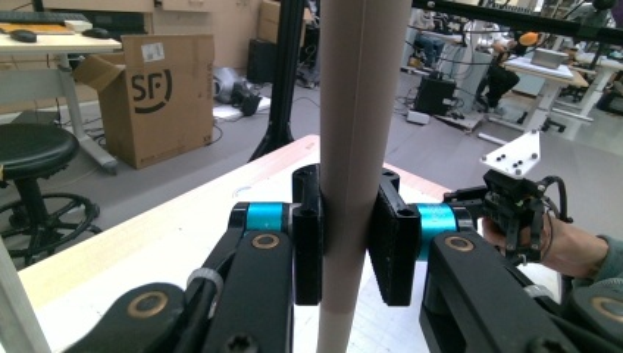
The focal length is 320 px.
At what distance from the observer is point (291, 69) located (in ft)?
4.848

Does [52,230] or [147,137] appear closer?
[52,230]

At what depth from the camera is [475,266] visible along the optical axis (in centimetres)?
6.4

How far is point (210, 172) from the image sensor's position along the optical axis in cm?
178.7

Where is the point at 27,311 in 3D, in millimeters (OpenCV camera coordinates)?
(-163, 77, 182)

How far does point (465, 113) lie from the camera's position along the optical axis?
131.18 inches

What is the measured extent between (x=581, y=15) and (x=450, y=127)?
2.316 m

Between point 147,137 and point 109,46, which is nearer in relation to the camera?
point 109,46

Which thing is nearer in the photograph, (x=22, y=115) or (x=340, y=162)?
(x=340, y=162)

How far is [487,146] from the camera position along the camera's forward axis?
9.299ft

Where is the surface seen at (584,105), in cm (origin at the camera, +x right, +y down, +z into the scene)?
(350.6, -91.4, 407.4)

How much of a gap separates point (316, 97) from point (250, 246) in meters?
3.264

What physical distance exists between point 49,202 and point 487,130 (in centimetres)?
349.9

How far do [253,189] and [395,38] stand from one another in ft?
1.756

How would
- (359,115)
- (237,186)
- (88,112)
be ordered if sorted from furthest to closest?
(88,112)
(237,186)
(359,115)

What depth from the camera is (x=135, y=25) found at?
2.358m

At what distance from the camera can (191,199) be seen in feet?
1.744

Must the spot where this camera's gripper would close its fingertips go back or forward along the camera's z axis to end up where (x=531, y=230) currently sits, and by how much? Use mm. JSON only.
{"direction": "forward", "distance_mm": 250}

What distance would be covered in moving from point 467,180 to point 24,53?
2.422m

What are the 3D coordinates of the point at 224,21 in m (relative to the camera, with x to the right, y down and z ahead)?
(-0.816, -1.440, 2.955)

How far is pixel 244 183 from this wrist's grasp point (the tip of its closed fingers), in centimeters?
50.6

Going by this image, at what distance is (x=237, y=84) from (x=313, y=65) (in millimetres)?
1328

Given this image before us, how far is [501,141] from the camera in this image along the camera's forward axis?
2962 millimetres

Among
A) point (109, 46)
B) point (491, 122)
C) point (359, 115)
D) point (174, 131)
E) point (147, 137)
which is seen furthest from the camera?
point (491, 122)

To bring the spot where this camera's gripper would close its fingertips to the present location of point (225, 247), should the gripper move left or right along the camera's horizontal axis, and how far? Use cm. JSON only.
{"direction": "left", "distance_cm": 3.0}

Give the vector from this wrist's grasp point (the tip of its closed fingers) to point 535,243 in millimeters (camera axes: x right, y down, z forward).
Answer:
(247, 70, 250)

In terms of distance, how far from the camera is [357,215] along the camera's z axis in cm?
8.8
